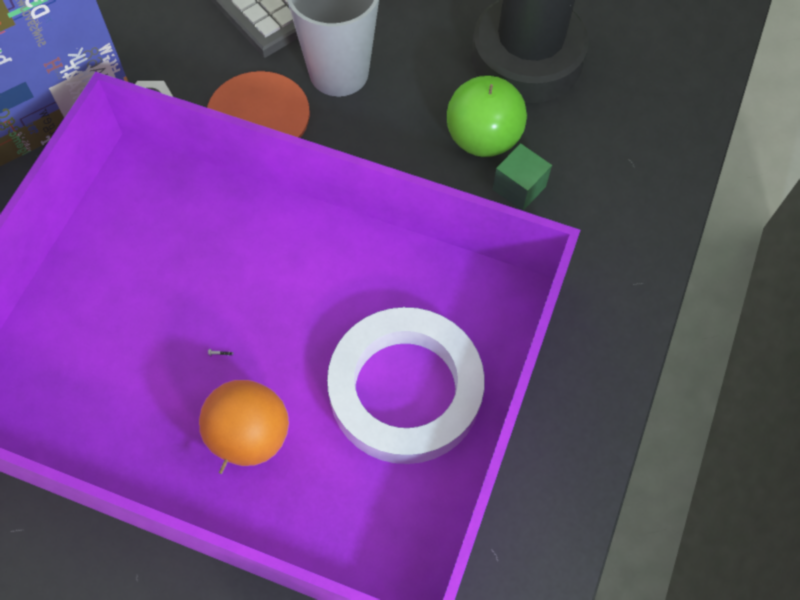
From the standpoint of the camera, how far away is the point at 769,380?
1.20m

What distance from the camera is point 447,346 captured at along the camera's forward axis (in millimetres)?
682

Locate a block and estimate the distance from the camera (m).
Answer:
(521, 177), 0.741 m

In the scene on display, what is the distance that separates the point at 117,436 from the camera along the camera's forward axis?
26.53 inches

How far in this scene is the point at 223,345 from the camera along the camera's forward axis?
0.71m

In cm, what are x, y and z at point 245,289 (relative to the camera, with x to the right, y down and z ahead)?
(-12.2, -0.8, 72.7)

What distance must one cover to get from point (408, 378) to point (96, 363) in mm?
238

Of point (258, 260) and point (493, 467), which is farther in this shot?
point (258, 260)

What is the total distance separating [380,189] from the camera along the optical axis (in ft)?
2.34

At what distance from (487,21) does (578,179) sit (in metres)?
0.16

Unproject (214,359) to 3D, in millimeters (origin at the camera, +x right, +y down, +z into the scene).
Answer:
(-142, 45, 701)

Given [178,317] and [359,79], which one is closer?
[178,317]

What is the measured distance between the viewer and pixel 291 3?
0.73 m

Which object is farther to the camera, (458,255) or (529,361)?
(458,255)

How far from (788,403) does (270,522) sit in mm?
702

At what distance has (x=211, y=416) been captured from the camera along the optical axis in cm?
62.3

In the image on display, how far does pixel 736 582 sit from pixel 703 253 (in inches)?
27.18

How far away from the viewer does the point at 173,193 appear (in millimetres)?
765
